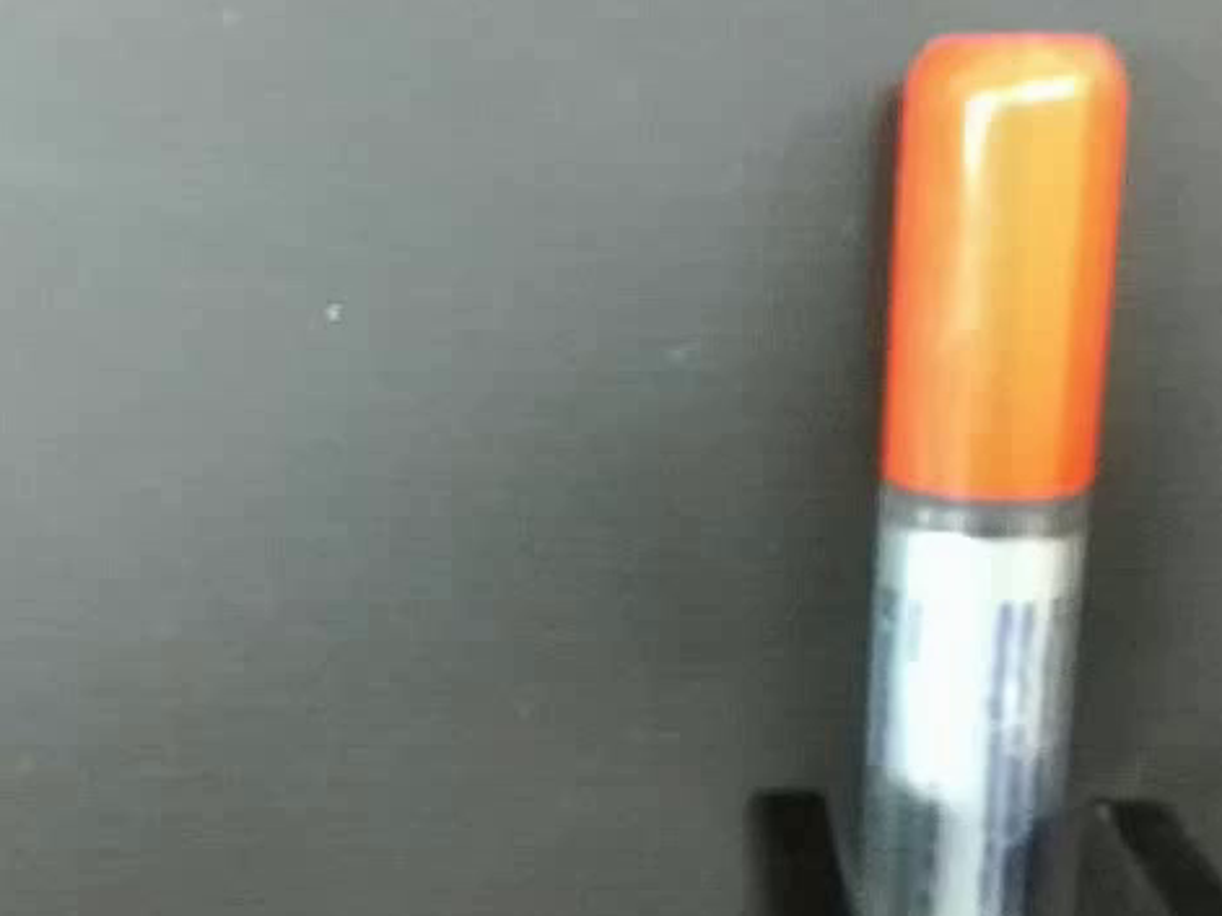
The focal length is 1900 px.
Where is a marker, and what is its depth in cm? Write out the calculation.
Position in the image: (997, 390)
Opposite edges: (874, 613), (1078, 624)
Apparent size = √((1078 - 874)² + (624 - 613)²) = 204 px
Real size ≈ 1.8 cm
Depth = focal length × real size / apparent size = 1900 × 1.8 / 204 = 16.8 cm
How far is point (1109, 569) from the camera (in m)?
0.18
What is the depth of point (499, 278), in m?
0.17
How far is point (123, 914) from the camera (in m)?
0.19
